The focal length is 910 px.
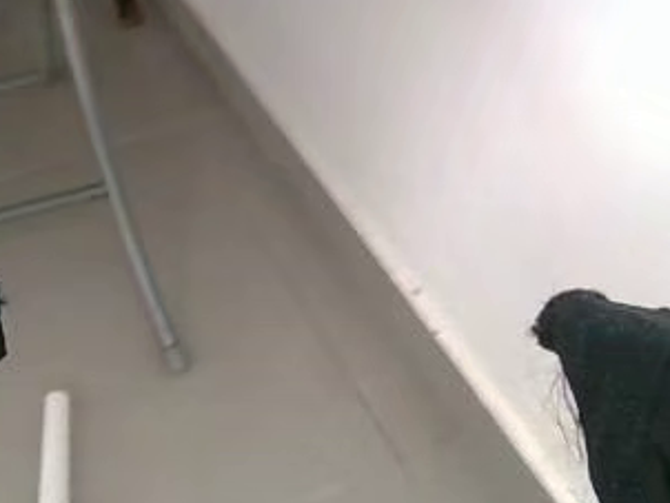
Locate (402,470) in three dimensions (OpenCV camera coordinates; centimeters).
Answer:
(6.4, 21.8, 93.0)

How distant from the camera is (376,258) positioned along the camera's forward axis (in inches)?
41.56

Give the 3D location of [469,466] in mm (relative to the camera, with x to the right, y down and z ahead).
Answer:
(131, 215, 942)

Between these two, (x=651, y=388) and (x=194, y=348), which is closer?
(x=651, y=388)

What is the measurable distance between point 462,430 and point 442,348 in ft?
0.288

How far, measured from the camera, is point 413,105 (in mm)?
893

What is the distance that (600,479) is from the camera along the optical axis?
9.7cm

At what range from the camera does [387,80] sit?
3.026 feet

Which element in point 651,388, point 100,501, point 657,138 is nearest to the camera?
point 651,388

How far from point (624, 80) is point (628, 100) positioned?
0.015 meters

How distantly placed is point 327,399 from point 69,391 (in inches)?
10.73

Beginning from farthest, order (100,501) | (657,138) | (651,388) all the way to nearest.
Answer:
(100,501), (657,138), (651,388)

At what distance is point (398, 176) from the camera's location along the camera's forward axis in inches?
38.11

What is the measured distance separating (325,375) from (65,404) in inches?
10.89

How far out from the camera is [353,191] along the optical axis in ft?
3.542

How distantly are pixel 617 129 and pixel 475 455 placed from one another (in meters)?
0.415

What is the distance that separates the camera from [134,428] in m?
0.924

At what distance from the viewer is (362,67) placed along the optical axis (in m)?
0.954

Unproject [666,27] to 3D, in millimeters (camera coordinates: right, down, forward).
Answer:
(209, -143, 592)

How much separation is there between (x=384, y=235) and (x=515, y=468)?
0.932 feet

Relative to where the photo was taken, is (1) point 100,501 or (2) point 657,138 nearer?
(2) point 657,138

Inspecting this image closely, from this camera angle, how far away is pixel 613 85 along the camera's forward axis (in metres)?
0.651
